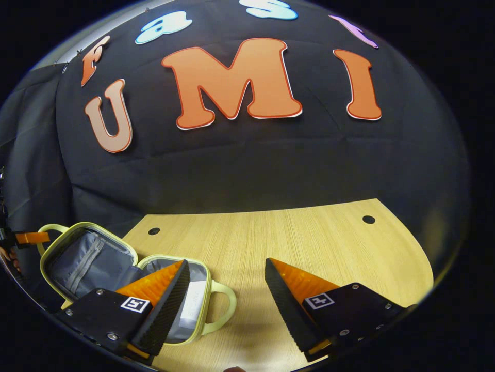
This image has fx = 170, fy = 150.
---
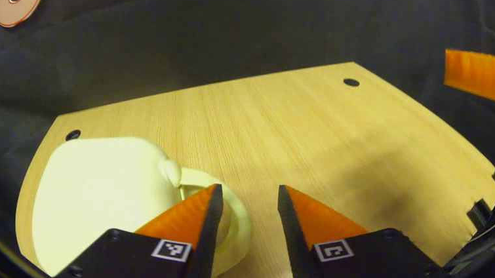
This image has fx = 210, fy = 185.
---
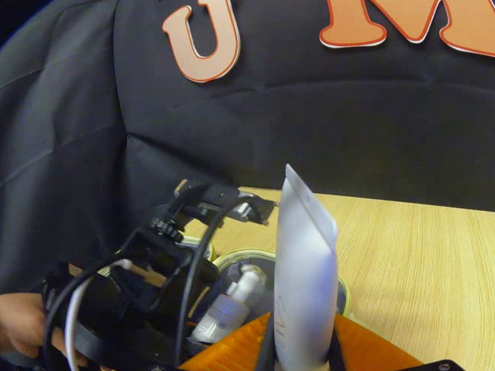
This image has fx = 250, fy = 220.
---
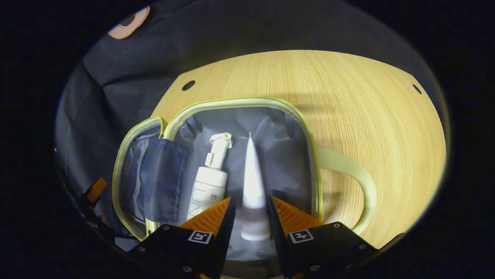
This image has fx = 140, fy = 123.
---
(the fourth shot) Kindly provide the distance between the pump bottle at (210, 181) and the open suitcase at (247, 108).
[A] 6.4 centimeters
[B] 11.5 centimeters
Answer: B
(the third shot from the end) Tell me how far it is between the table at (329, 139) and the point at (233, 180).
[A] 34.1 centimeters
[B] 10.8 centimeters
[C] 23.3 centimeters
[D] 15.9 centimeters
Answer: C
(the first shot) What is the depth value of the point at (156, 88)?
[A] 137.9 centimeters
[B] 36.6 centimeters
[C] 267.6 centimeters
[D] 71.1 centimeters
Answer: B
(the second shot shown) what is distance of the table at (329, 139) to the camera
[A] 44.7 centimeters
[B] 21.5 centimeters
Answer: A
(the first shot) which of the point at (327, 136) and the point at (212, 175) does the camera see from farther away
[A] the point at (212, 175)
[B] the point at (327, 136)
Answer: A
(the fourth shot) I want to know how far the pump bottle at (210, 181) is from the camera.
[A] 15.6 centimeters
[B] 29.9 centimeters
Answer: A
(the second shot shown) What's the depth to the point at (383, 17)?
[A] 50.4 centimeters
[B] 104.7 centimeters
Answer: A
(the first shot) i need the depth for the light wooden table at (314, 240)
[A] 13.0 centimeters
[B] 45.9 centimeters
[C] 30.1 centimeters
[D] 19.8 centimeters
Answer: B
